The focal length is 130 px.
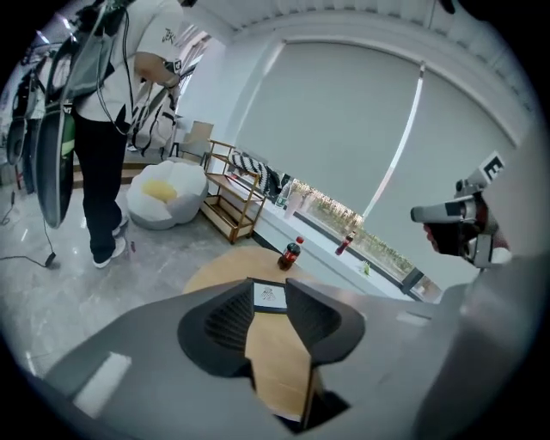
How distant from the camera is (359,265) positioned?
1.012 m

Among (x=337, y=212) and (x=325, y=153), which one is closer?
(x=325, y=153)

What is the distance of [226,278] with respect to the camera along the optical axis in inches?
15.08

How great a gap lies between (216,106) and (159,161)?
1.442m

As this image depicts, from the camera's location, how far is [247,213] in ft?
4.661

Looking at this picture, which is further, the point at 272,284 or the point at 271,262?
the point at 271,262

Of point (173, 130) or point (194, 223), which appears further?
point (173, 130)

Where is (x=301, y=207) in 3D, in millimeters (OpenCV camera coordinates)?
(330, -118, 1478)

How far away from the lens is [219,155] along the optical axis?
1.229 m

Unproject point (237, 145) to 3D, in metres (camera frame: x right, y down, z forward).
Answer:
(-0.477, -0.982, 1.601)

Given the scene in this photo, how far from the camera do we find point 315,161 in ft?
3.738

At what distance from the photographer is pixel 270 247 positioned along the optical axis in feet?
4.336

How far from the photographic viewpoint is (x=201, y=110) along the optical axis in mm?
1665

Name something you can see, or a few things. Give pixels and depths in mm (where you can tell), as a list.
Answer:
- person [100, 155]
- beanbag [164, 192]: 1095 mm
- wooden shelf [234, 191]

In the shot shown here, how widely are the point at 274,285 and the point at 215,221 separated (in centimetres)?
103.5

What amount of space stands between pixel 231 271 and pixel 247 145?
158.1 centimetres

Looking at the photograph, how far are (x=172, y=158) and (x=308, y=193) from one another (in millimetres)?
1748

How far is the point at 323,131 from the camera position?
1.046m
